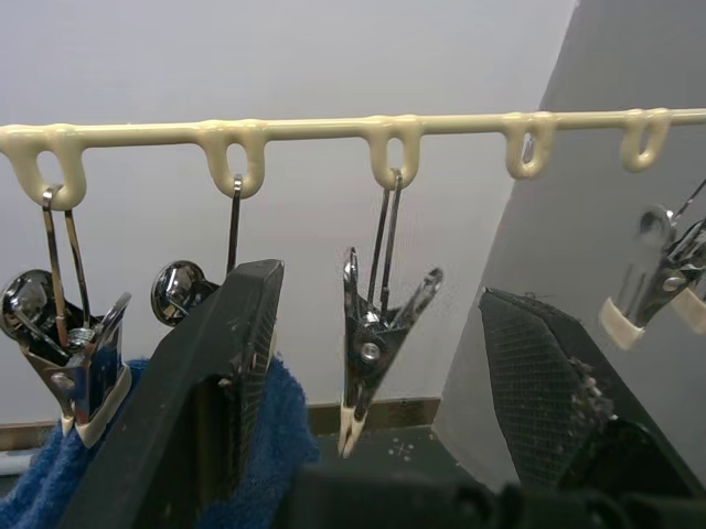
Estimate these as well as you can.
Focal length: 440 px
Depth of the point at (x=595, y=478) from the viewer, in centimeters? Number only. 6.7
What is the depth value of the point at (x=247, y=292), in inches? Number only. 3.2
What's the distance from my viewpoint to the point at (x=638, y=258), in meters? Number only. 0.176
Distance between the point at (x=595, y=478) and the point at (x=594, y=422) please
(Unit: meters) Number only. 0.010
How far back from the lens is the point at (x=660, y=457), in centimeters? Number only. 6.2
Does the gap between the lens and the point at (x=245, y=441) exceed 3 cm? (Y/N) Y
